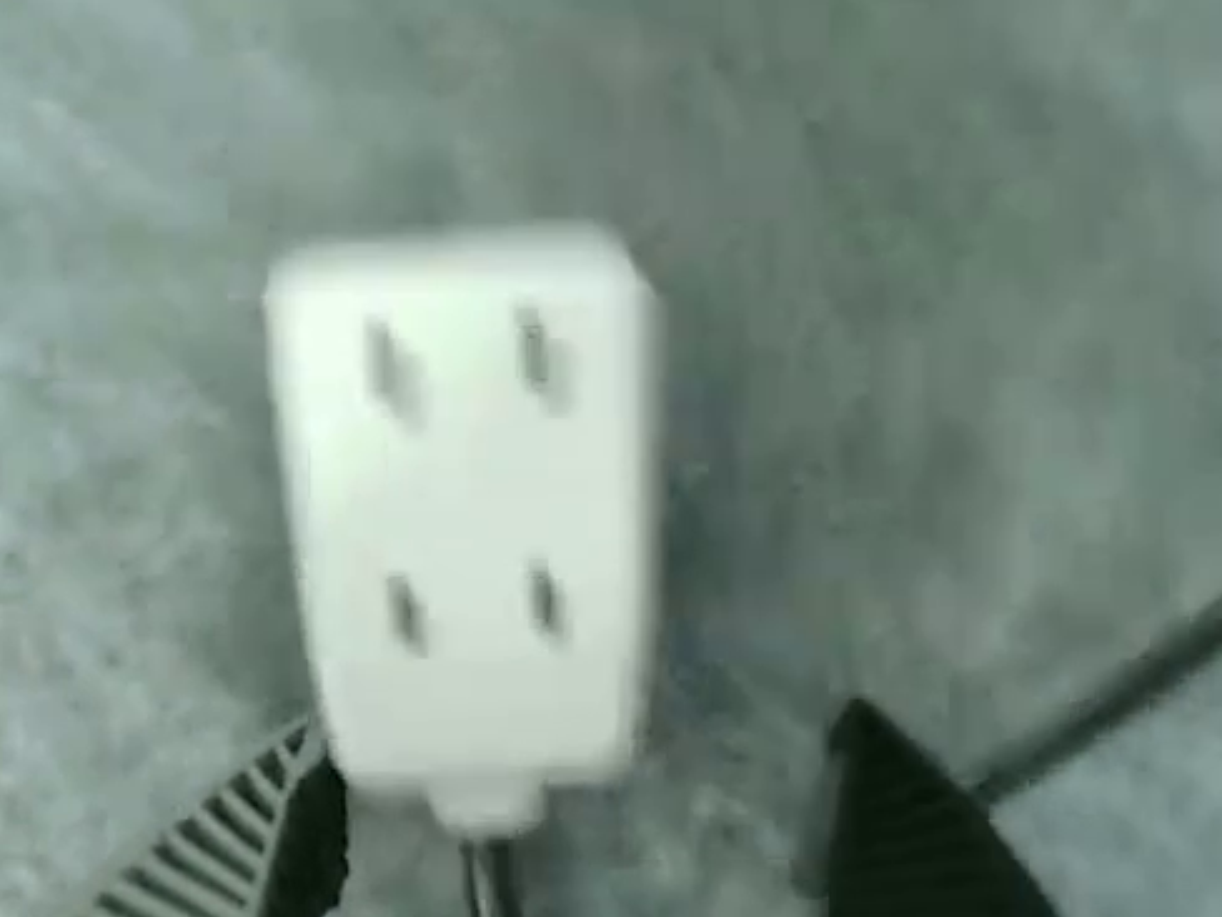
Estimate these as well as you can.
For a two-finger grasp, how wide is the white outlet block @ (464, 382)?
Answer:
Roughly 3.1 centimetres
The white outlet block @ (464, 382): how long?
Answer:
Roughly 5.6 centimetres
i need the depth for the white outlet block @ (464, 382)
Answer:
Roughly 9.2 centimetres
